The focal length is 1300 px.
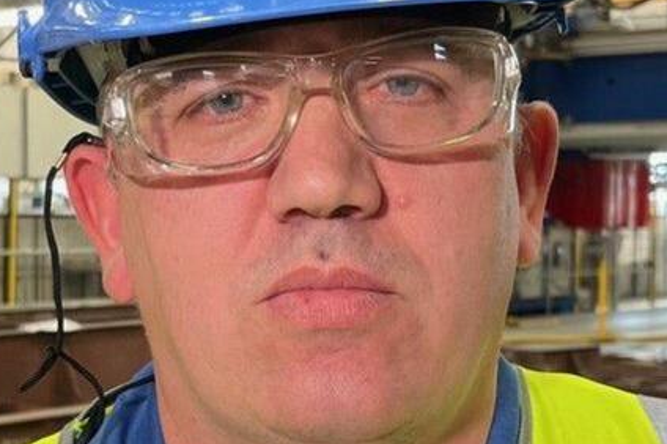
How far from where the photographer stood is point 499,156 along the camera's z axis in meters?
1.31

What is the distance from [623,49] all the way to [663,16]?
10.9 m

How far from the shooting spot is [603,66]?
444 inches

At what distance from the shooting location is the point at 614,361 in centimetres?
1029

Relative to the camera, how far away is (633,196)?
15.1 meters

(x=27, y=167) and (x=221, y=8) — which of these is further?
(x=27, y=167)

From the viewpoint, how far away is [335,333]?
1.18 meters

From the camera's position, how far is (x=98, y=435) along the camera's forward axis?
61.3 inches

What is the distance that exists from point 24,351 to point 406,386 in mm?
8035

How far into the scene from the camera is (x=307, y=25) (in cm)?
128

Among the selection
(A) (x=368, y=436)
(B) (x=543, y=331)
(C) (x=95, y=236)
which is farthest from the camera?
(B) (x=543, y=331)

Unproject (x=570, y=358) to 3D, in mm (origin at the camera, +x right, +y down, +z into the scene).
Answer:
(1774, 1018, 9939)

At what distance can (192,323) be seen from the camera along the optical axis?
4.07ft

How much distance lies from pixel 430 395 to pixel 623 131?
10313mm

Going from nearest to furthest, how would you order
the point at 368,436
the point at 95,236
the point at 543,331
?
the point at 368,436
the point at 95,236
the point at 543,331

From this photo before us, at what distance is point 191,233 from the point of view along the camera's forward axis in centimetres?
125

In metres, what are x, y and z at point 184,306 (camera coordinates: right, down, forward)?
(-0.14, 0.08, 1.25)

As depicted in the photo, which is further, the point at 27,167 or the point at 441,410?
the point at 27,167

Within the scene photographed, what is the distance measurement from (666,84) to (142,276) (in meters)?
10.0

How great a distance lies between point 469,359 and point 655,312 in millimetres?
18894

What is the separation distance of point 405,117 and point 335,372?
26 centimetres

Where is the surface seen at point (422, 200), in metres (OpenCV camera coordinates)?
(0.08, -0.02, 1.23)

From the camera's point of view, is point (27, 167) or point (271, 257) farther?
point (27, 167)
